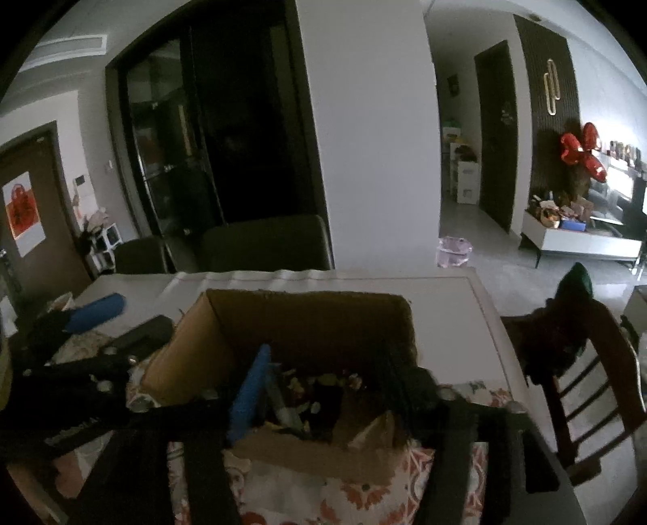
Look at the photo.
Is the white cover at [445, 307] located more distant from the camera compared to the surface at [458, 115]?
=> No.
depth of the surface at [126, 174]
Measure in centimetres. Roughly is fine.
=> The surface at [126, 174] sits about 131 cm away.
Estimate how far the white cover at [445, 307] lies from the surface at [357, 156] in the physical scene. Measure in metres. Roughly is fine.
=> Around 0.93 m, point to point.
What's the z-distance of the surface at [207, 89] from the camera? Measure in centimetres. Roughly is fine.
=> Around 104 cm.
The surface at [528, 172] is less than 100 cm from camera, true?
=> No.
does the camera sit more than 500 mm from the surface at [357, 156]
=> Yes.
